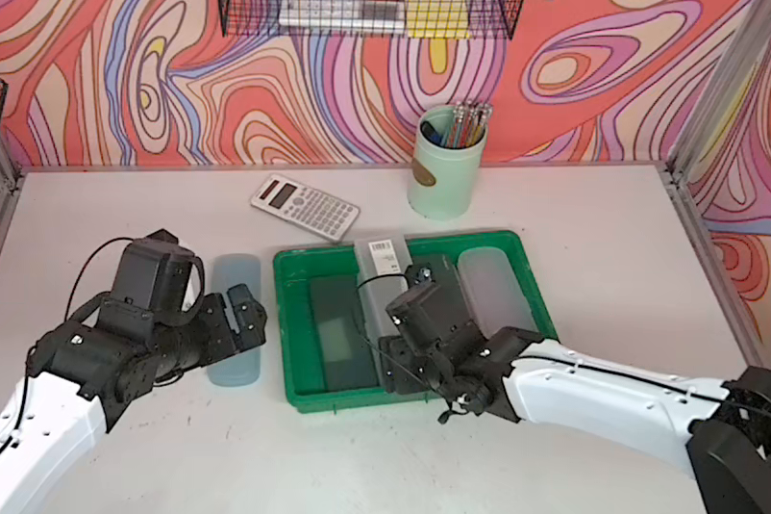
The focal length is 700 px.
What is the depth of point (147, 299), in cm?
59.3
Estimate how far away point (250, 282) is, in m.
1.079
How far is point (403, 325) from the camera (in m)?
0.725
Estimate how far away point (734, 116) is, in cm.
112.8
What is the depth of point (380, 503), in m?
0.854
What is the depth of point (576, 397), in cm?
57.3
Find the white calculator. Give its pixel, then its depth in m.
(325, 215), 1.150 m
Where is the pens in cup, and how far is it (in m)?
(468, 120), 1.063 m
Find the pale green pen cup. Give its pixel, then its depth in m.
(443, 182), 1.093 m
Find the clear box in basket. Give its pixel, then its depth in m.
(372, 13), 0.836 m
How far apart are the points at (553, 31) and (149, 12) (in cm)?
61.2
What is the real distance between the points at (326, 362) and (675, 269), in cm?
57.5
